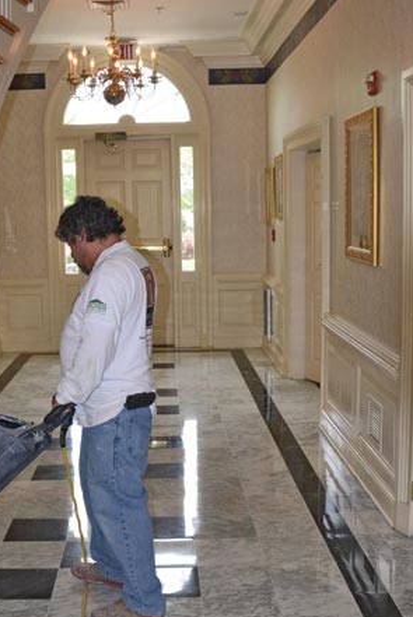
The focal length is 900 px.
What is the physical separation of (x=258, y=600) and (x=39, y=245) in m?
7.08

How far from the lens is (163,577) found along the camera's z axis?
400 centimetres

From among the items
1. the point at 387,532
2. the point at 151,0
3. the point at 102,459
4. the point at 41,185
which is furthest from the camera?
the point at 41,185

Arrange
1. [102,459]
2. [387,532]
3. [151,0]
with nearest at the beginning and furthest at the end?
[102,459] < [387,532] < [151,0]

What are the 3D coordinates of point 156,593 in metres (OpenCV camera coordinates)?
(-0.20, 1.13, 3.54)

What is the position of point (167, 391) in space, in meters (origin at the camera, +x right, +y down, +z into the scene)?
(-0.35, 0.74, 8.05)

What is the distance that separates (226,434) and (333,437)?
79 centimetres

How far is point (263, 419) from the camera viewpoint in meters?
6.92

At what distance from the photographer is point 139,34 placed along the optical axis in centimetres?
944

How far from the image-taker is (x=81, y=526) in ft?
15.1

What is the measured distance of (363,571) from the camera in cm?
403

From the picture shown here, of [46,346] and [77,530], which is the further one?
[46,346]

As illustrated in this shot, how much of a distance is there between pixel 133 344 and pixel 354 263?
8.53ft

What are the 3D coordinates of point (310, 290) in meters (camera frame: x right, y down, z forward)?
(0.96, -0.17, 8.46)

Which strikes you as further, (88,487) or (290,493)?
(290,493)

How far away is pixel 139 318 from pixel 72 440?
306 centimetres

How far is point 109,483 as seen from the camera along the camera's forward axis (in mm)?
3451

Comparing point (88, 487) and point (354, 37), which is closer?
point (88, 487)

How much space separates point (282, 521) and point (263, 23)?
5.41m

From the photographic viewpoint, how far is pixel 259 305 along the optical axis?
34.2 feet

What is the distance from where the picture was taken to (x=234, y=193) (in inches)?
406

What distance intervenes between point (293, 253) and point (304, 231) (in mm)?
232

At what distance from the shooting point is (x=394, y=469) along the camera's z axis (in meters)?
4.62
